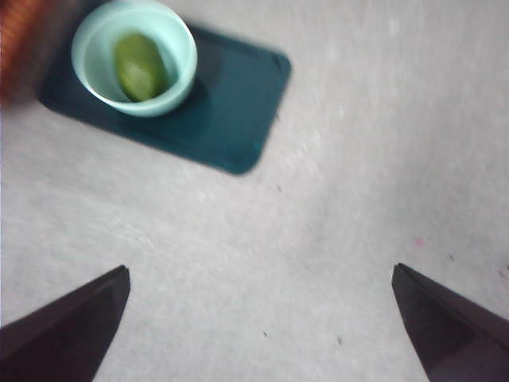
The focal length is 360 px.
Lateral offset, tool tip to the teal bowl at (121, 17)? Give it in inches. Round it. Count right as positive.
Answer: -6
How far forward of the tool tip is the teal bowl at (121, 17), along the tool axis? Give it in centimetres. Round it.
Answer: 32
